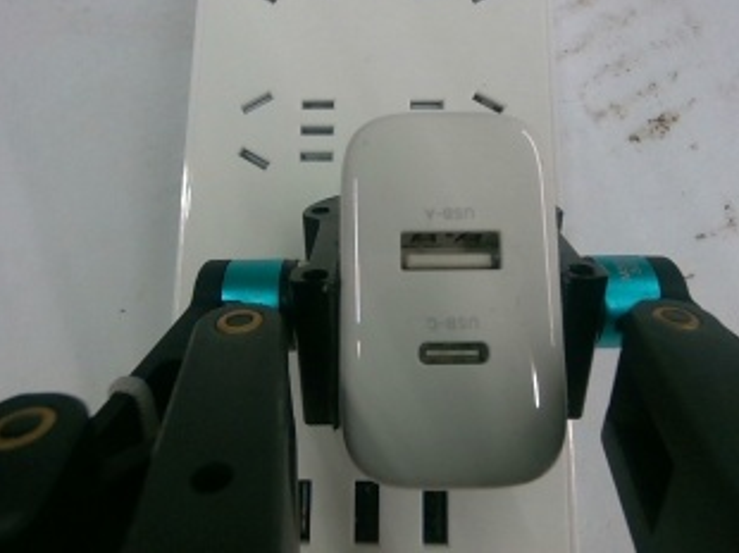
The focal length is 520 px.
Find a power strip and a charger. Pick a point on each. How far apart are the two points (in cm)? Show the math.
Power strip: pixel (325, 56), depth ~ 12.2 cm
Charger: pixel (451, 303), depth ~ 8.0 cm
Offset in the image plane ~ 6.0 cm
Depth offset = 12.2 - 8.0 = 4.2 cm
Distance = sqrt(offset in the image plane**2 + depth offset**2) = sqrt(6.0**2 + 4.2**2) = 7.3 cm
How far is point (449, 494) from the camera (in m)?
0.105
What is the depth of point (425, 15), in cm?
12.3
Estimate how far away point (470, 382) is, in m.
0.078
